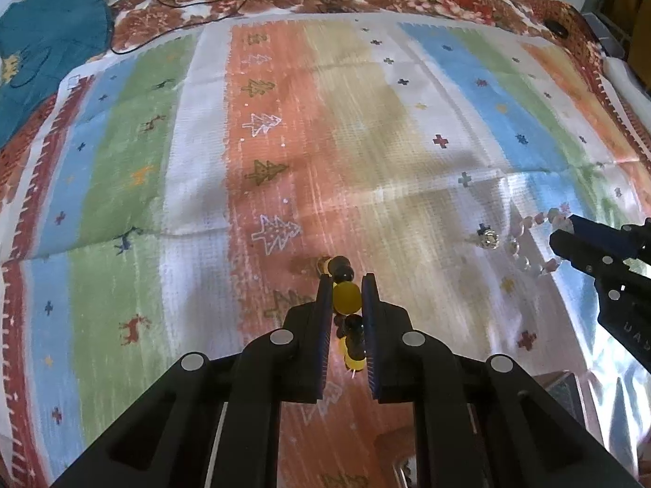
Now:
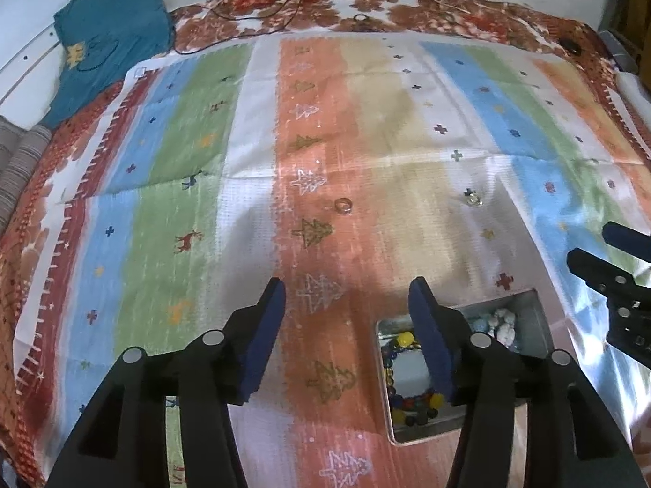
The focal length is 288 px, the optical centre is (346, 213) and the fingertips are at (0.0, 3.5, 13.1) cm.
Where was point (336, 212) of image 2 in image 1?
[317, 277]
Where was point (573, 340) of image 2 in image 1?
[593, 393]
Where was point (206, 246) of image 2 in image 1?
[157, 337]
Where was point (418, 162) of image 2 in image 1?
[419, 193]
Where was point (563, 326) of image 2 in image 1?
[585, 381]
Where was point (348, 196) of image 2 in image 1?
[331, 252]
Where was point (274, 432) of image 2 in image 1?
out of view
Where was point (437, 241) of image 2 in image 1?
[451, 304]
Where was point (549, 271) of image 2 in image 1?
[572, 319]
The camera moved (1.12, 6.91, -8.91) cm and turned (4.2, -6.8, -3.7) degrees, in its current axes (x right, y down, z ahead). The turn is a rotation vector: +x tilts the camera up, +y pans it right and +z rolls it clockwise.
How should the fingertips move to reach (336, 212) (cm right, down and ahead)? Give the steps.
In image 1: (317, 277)
Lens distortion: small
With the camera's turn undone = (317, 277) rotated by (-4.2, 6.8, 3.7) degrees = (346, 298)
Shift in y = 298 - 212 = 86 px
Pixels from centre = 298 - 213 = 85 px
Depth = (focal length · move down - pixels from centre · move ahead) / shift = (288 · 6.91 - 85 · (-8.91)) / 86 = (1990.08 - (-757.35)) / 86 = 2747.43 / 86 = 31.9 cm
Right of the camera = (x - centre x) · depth / focal length = (336 - 346) · 31.9 / 288 = -1.1 cm
Down from the camera = (y - centre y) · depth / focal length = (212 - 213) · 31.9 / 288 = -0.1 cm
Offset = (right, down, depth) - fingertips = (-1.1, -0.1, 31.9) - (0.0, 3.5, 13.1) = (-1.1, -3.6, 18.8) cm
Between the fingers? no
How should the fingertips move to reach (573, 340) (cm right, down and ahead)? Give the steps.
In image 1: (593, 393)
Lens distortion: too large to triangulate
Estimated depth ≈ 20.6 cm
Right of the camera ≈ 23.5 cm
Down from the camera ≈ 13.1 cm
Offset = (right, down, depth) - fingertips = (23.5, 13.1, 20.6) - (0.0, 3.5, 13.1) = (23.5, 9.6, 7.5) cm
Between the fingers? no
